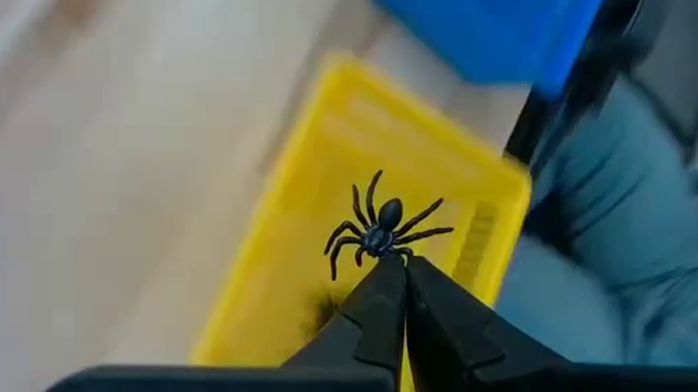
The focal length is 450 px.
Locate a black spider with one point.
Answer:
(384,225)

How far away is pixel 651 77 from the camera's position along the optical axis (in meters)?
1.71

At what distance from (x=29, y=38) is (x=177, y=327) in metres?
0.13

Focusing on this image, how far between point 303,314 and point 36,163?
0.423 ft

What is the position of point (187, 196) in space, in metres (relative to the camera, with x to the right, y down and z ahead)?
(-0.071, 0.000, 0.201)

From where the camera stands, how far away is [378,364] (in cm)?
5.8

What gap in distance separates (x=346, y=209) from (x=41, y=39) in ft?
0.48

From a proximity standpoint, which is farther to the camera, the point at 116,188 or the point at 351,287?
the point at 351,287

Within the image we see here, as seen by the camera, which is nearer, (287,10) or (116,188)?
(116,188)

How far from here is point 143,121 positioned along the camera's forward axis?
19.3 cm

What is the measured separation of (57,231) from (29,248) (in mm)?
11

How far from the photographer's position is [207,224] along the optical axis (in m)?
0.20

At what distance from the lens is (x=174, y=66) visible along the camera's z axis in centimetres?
19.8

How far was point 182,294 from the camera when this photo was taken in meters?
0.20

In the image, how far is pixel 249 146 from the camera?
0.21m

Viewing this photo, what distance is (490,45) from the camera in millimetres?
206

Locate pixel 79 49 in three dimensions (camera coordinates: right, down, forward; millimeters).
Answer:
(-107, -59, 183)

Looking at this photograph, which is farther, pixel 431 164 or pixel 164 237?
pixel 431 164
